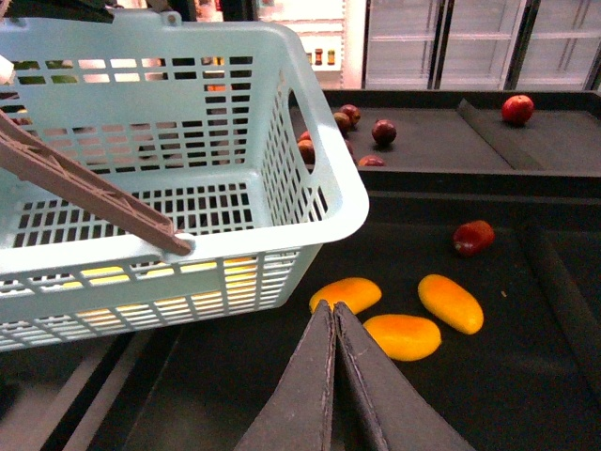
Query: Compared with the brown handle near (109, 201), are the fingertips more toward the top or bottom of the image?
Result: bottom
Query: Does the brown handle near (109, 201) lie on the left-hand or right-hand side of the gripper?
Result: left
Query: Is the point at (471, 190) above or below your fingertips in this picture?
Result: above
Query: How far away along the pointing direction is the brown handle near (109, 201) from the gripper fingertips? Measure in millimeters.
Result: around 90 millimeters
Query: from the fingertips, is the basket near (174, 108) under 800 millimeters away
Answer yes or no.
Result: yes
